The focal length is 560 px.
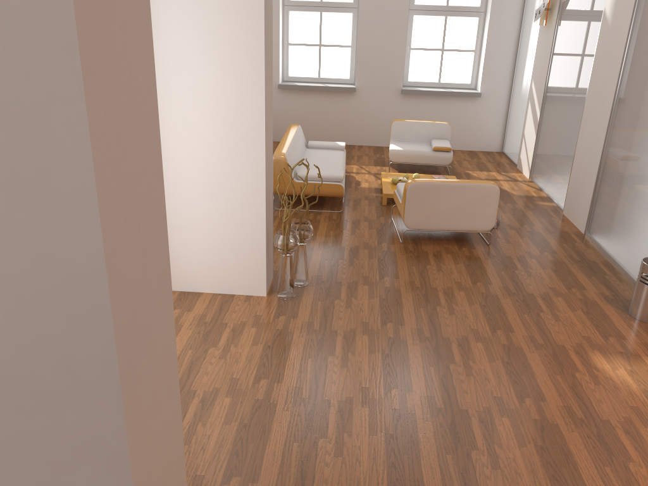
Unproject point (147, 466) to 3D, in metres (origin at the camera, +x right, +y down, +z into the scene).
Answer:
(-0.62, 0.78, 1.97)

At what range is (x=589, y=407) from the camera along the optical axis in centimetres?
332

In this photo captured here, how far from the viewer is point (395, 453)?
2916mm

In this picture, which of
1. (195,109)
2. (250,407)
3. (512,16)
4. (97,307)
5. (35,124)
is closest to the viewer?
(35,124)

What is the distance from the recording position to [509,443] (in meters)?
3.01

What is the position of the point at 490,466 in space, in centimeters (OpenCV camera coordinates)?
(85, 113, 285)

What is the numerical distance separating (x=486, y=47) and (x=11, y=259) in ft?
29.7

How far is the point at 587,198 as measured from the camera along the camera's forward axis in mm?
6038

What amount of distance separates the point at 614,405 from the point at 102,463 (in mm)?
2895

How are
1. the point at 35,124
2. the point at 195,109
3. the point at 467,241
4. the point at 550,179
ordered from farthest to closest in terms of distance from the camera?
the point at 550,179
the point at 467,241
the point at 195,109
the point at 35,124

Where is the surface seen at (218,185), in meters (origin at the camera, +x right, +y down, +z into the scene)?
(-0.78, -0.43, 4.18)

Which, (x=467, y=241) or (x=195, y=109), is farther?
(x=467, y=241)

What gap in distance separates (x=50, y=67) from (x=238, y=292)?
3.24 meters

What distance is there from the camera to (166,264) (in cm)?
205

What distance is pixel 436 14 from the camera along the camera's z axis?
30.8 ft

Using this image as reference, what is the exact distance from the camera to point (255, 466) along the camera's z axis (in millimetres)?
2798

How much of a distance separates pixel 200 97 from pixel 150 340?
8.03ft

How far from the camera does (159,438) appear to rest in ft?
6.84

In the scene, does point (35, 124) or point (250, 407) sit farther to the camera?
point (250, 407)

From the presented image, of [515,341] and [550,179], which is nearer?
[515,341]

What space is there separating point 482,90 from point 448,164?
5.45ft

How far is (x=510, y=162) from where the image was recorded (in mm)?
9128

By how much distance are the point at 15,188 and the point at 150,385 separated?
822mm
